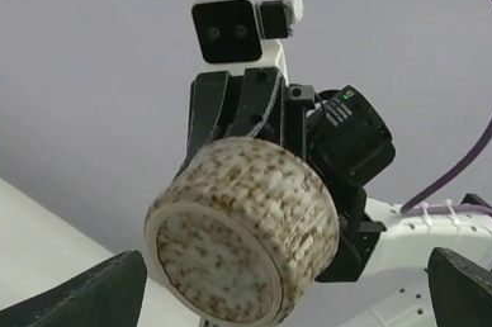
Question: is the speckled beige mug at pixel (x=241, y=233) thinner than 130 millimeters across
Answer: Yes.

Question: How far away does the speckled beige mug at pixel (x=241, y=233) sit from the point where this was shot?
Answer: 17.0 centimeters.

